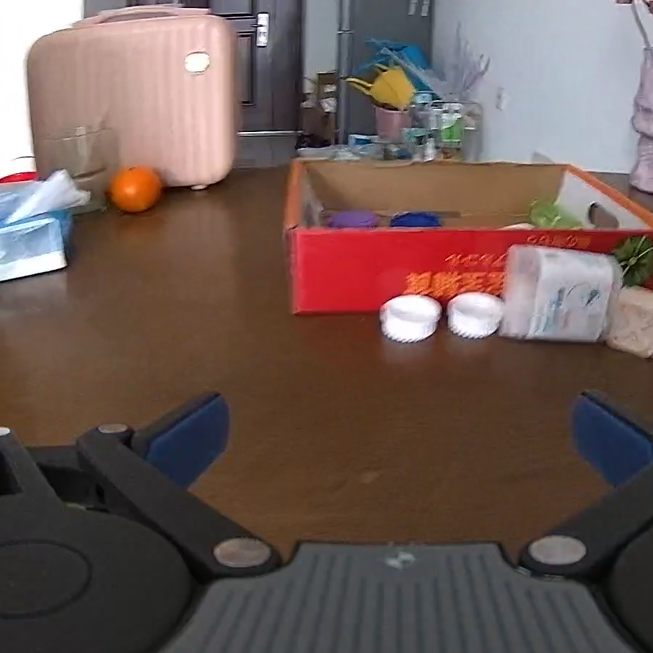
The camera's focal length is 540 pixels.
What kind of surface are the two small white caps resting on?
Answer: A brown tabletop
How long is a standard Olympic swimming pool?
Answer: 50 metres
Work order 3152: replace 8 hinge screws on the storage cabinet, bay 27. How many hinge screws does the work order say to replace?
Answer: 8 hinge screws
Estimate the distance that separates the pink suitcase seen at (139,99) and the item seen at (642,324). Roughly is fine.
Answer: About 62 centimetres, straight-line.
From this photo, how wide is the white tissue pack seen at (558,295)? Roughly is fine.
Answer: Around 8 centimetres across.
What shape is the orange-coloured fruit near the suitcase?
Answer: Round, like a ball
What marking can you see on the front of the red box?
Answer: It has yellow-orange printed characters on it.
